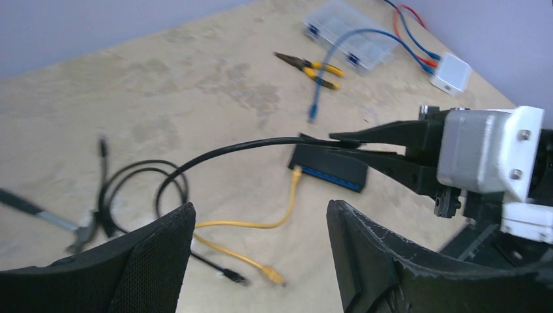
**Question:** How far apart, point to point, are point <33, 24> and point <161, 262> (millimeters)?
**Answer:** Roughly 619 mm in a straight line.

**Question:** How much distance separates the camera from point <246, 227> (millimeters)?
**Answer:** I'd estimate 455 mm.

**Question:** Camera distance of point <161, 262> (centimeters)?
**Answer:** Depth: 10 cm.

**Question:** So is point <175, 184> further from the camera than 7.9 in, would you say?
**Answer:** yes

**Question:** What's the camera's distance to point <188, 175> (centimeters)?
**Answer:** 48 cm or so.

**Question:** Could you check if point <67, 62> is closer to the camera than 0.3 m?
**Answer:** no

